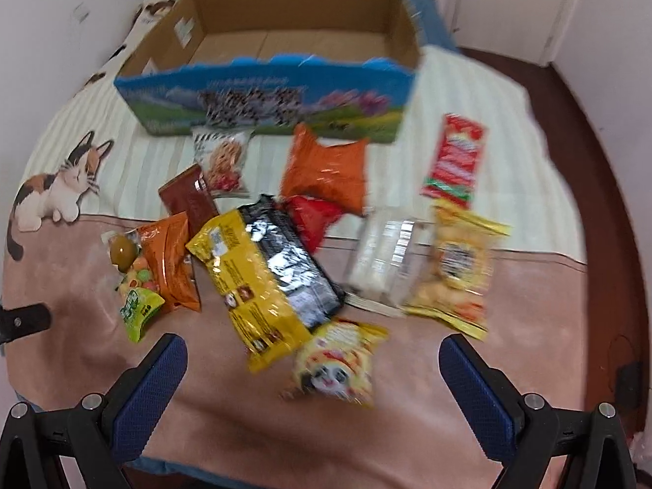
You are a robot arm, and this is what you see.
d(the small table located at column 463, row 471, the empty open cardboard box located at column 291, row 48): 63 cm
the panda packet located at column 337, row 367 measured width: 7 cm
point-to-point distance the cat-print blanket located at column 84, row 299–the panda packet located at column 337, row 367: 36 cm
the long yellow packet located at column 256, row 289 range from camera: 30 cm
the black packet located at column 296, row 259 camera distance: 31 cm
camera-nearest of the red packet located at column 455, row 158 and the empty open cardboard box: the red packet
